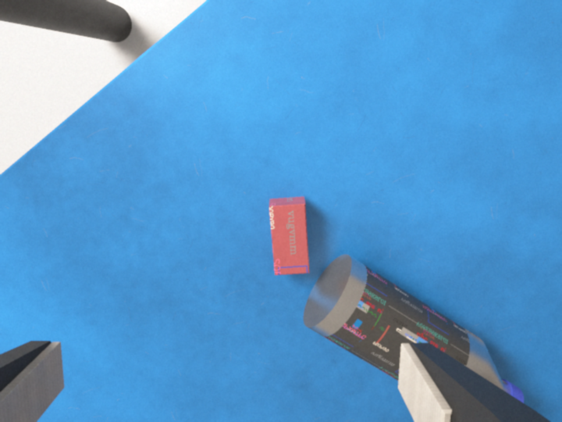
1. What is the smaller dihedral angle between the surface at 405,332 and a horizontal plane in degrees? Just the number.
27
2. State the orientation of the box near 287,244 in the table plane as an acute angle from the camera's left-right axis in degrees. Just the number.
86
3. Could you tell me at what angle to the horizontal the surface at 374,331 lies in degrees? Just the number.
6
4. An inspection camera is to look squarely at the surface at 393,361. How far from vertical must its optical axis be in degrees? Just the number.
18
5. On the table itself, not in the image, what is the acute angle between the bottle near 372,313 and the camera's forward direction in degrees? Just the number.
57
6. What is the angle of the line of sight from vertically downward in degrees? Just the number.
17
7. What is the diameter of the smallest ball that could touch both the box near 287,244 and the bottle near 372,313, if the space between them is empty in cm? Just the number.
1.7
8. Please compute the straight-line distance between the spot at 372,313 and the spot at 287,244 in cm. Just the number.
8.6
